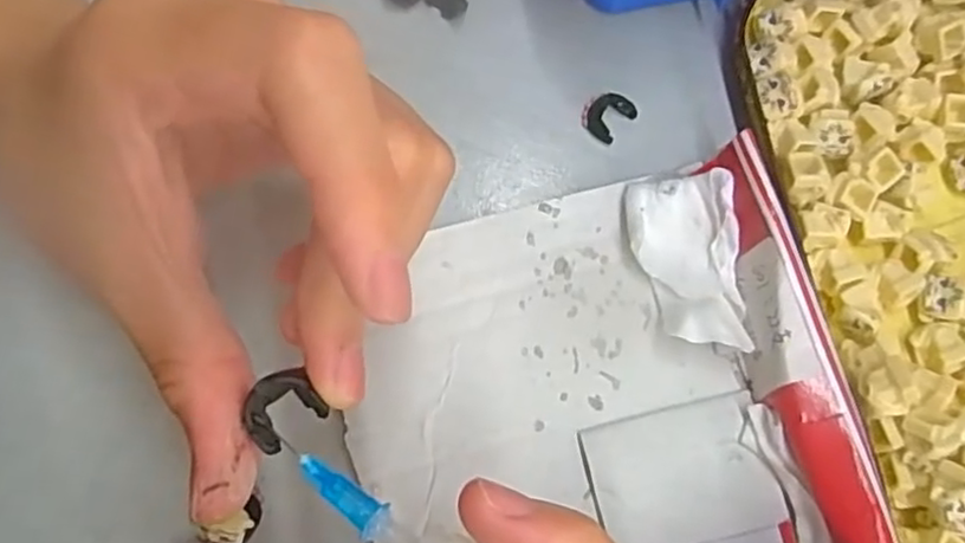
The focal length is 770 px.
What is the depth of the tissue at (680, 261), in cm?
22.6
